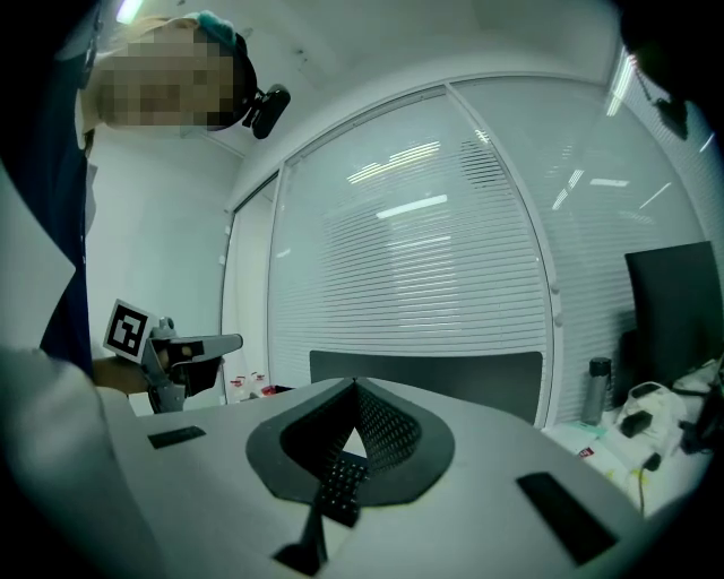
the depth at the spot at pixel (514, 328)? 37.9 cm
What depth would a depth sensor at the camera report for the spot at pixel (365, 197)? 68.3 cm
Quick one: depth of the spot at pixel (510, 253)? 40.3 cm
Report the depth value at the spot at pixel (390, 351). 55.2 cm
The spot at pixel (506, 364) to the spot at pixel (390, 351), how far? 34.4 cm
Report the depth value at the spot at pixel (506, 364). 33.5 cm
